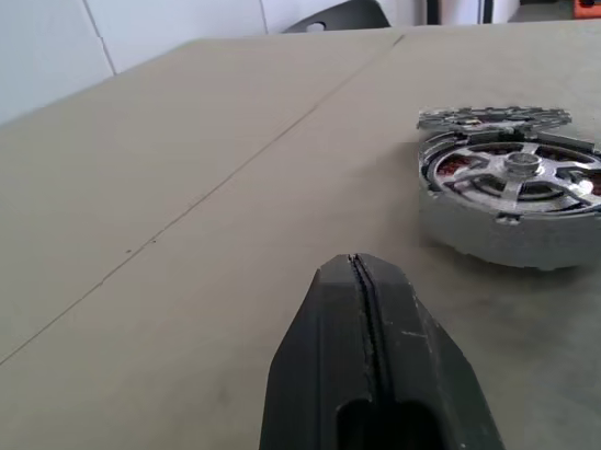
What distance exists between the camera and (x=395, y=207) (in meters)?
0.236

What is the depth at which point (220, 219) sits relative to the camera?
0.850ft

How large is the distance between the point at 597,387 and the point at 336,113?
0.275 metres

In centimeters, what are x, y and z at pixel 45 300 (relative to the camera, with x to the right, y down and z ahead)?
(-13.1, 3.9, 22.6)

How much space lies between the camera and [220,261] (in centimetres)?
22.5

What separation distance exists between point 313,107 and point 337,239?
191 millimetres

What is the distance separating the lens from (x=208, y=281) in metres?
0.214

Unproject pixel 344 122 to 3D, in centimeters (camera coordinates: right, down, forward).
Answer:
(3.5, -8.0, 34.1)

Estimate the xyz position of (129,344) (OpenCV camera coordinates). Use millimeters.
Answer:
(-74, 52, 189)

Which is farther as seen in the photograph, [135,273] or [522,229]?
[135,273]

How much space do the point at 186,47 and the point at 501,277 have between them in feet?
2.118

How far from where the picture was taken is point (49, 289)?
9.18 inches

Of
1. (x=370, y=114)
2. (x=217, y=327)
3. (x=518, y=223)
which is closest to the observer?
(x=518, y=223)

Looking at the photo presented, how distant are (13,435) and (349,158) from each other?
22.6 cm

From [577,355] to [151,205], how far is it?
0.248 m

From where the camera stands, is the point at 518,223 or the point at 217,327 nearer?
the point at 518,223

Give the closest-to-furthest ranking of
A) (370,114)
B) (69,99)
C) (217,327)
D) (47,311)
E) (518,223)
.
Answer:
(518,223)
(217,327)
(47,311)
(370,114)
(69,99)

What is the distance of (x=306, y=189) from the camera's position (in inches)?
10.50

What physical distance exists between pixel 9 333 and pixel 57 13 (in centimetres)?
55.0

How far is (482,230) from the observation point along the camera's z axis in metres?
0.176

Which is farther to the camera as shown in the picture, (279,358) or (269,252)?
(269,252)

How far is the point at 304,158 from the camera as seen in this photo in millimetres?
304

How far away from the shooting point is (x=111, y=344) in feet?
0.628
